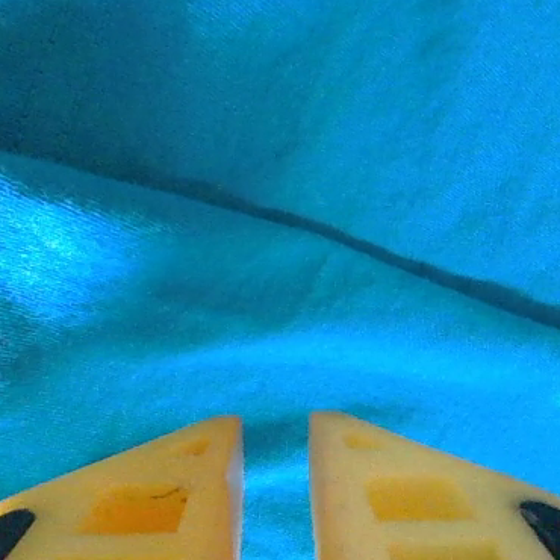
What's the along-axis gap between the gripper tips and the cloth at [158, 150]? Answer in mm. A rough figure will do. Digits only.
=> 23
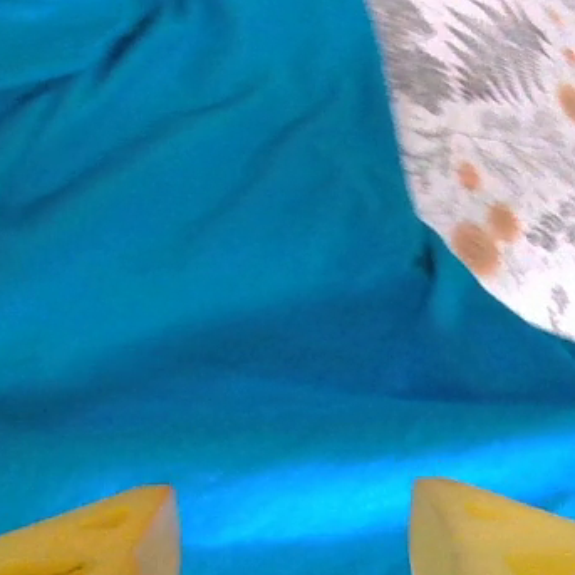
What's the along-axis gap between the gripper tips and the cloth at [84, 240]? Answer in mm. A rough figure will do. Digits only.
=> 190
